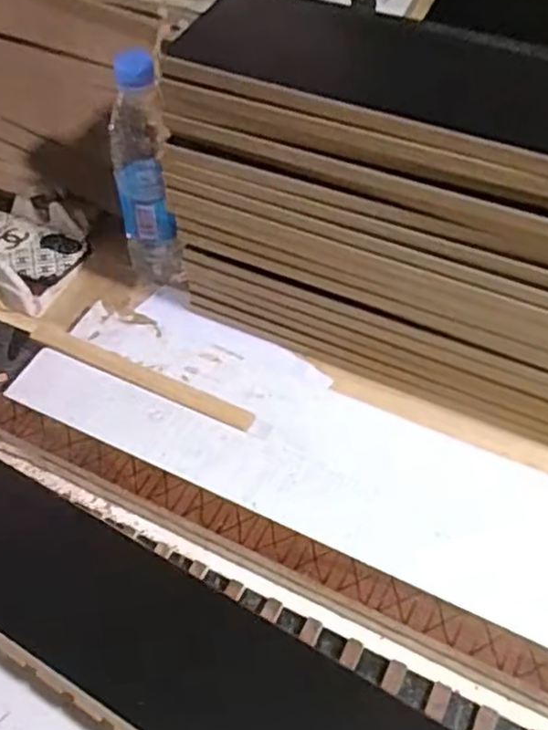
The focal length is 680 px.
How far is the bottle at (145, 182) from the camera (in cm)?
63.5
